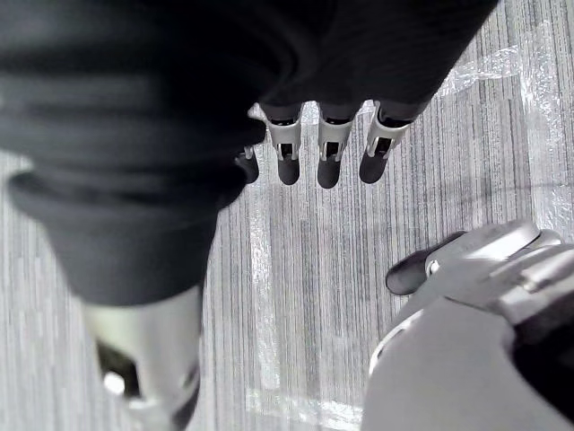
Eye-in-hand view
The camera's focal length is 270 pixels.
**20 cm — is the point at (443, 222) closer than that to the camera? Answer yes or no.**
No.

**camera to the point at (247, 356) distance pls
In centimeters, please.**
66.5 cm.

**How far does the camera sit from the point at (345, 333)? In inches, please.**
22.5 in.

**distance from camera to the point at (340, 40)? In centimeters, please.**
7.0 cm.

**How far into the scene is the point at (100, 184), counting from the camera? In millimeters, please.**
50 mm.

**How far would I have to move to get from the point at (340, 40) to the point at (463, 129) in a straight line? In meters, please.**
0.579 m.

